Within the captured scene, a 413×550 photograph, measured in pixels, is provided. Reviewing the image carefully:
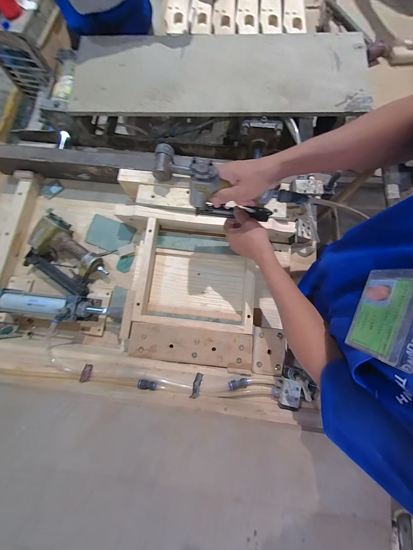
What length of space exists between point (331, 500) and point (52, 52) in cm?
243.4

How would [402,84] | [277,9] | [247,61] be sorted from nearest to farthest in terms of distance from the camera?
[247,61] → [277,9] → [402,84]

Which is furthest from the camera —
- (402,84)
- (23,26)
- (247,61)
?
(23,26)

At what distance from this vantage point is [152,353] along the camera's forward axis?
1.506 ft

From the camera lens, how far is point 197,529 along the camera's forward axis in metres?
0.323

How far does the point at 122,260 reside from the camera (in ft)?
1.900

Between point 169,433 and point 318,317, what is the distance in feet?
1.126

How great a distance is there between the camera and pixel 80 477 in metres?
0.328

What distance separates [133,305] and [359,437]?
0.454m

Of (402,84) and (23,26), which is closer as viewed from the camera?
(402,84)

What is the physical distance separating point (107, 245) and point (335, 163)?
57.7cm

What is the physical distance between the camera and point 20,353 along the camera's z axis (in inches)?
17.85

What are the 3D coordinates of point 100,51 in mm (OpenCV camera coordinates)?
(-319, -673, 605)

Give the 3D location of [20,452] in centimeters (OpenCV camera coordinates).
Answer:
(-30.5, 29.1, 32.9)

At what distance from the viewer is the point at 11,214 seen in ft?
1.937

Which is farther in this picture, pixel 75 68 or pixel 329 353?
pixel 75 68

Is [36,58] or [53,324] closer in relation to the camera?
[53,324]

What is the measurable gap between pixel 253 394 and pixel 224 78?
0.822 metres

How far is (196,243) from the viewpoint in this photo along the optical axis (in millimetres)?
563

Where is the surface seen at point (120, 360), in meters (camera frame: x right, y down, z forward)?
(-0.191, 0.191, 0.449)

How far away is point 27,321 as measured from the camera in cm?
54.0

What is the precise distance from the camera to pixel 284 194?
0.421m

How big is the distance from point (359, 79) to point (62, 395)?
3.377 feet
